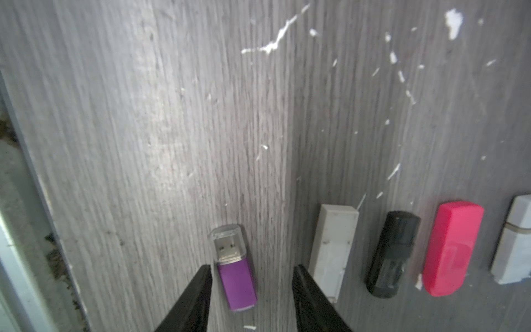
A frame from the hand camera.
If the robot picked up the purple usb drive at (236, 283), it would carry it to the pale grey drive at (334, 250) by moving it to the right in the frame.
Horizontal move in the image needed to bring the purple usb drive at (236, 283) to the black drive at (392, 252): right.
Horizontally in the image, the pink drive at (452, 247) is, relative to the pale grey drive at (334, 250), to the right.
